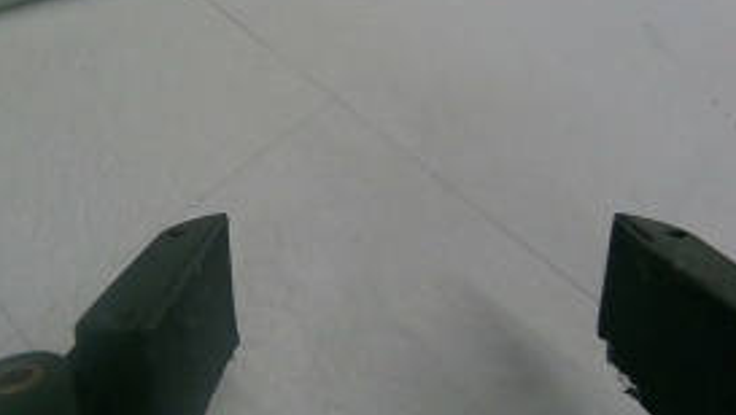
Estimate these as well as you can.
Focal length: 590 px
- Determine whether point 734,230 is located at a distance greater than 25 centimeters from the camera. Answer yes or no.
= No.
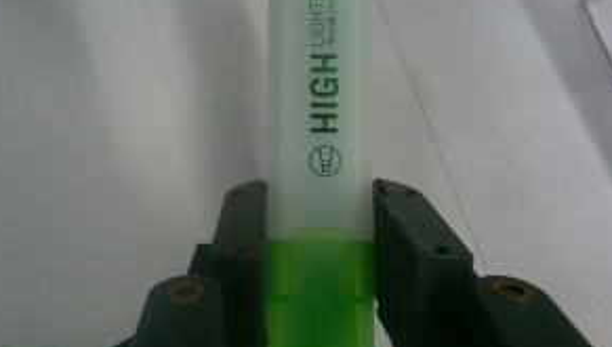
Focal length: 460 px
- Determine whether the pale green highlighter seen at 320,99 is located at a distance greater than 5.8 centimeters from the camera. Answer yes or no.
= Yes.
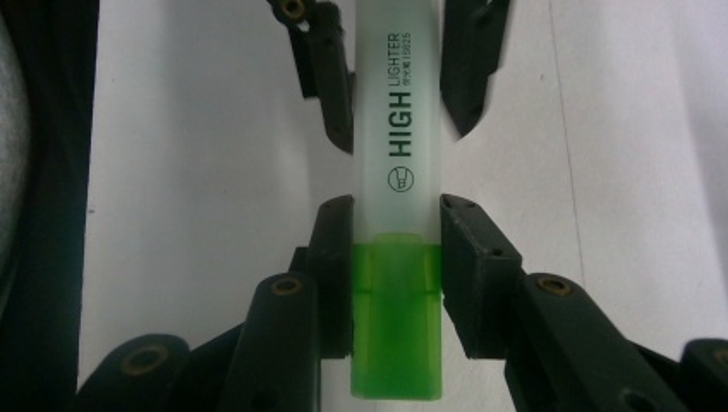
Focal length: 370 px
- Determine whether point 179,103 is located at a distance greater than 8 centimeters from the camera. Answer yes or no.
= Yes.
